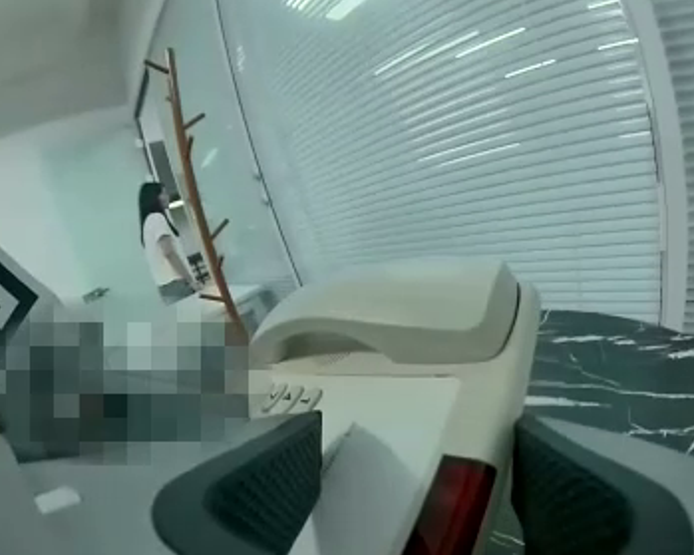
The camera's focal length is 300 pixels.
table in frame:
Y
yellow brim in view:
N
